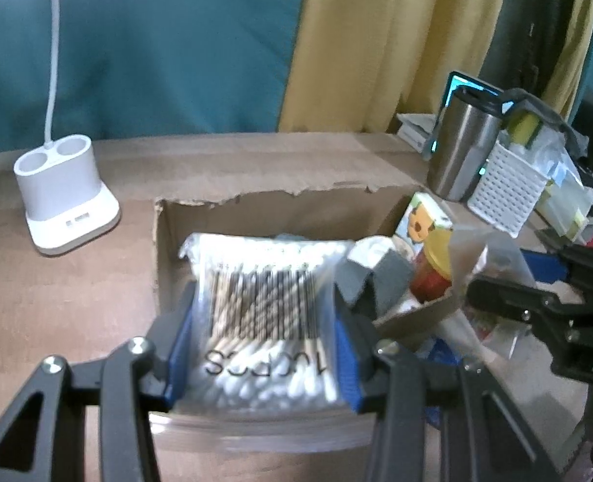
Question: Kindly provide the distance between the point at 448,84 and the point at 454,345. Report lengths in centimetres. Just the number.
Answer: 44.5

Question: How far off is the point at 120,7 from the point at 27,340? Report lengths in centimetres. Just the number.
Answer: 38.3

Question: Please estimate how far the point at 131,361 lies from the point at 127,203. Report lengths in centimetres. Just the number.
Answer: 27.7

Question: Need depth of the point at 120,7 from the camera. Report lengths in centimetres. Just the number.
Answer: 23.8

